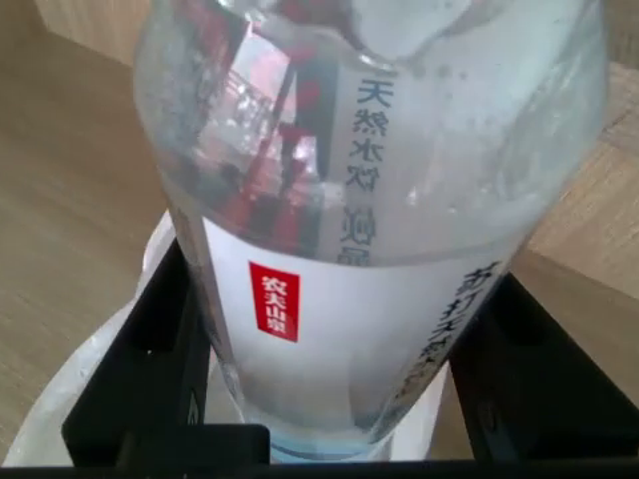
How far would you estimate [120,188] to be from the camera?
0.404 meters

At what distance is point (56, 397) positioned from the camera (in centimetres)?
23.6

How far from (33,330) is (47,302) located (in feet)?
0.079

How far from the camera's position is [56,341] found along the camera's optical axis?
0.321 meters

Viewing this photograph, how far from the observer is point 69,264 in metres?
0.356

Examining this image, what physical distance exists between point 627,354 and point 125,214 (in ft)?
1.462

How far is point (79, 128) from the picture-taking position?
1.427ft

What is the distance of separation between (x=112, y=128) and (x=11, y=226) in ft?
0.471

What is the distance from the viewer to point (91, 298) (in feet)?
1.127

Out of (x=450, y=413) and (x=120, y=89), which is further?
(x=120, y=89)

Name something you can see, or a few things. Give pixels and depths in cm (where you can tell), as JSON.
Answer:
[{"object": "shopping bag", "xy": [56, 402], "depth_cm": 23.6}, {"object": "water bottle", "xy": [369, 200]}]

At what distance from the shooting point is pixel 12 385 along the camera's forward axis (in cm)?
30.0

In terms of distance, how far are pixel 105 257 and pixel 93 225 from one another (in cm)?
3.7

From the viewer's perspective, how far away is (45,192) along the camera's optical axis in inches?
15.32

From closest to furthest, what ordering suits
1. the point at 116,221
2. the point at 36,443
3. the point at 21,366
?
the point at 36,443, the point at 21,366, the point at 116,221

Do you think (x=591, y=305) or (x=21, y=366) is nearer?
(x=21, y=366)

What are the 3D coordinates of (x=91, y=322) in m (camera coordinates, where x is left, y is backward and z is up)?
(0.183, -0.333, -0.067)

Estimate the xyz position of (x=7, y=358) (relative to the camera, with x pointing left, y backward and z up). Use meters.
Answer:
(0.236, -0.308, -0.090)
